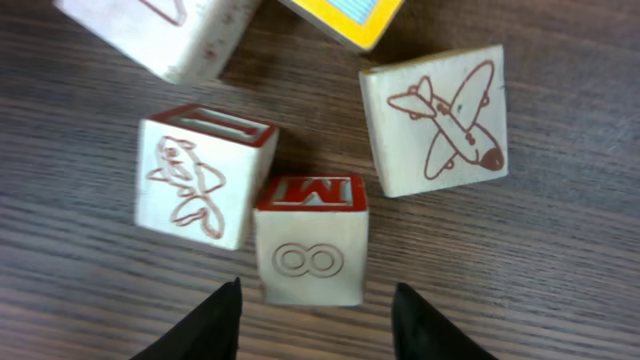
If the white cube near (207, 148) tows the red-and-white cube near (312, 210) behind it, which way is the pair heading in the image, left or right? Left
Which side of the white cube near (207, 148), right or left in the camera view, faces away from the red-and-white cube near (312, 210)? Left
